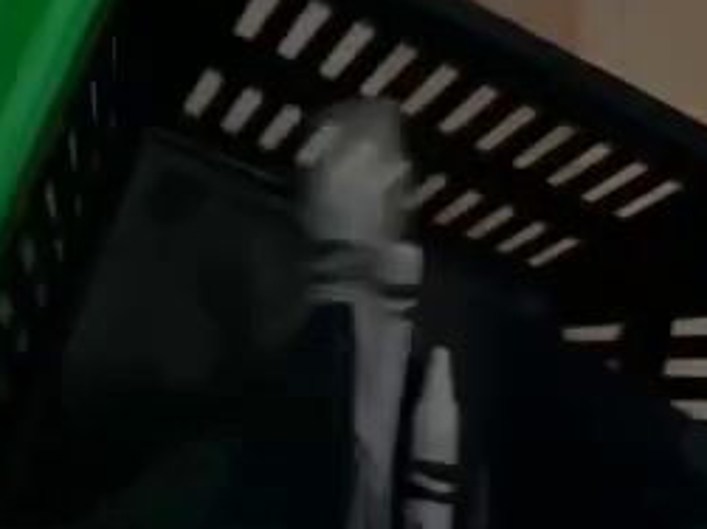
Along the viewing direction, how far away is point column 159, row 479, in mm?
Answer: around 65mm
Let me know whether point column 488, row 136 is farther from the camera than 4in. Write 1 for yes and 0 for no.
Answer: 1
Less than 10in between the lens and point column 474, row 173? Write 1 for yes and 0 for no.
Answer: 1
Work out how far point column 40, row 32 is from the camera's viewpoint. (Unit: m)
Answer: around 0.09m
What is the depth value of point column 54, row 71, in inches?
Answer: around 4in
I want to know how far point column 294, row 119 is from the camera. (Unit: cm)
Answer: around 14cm
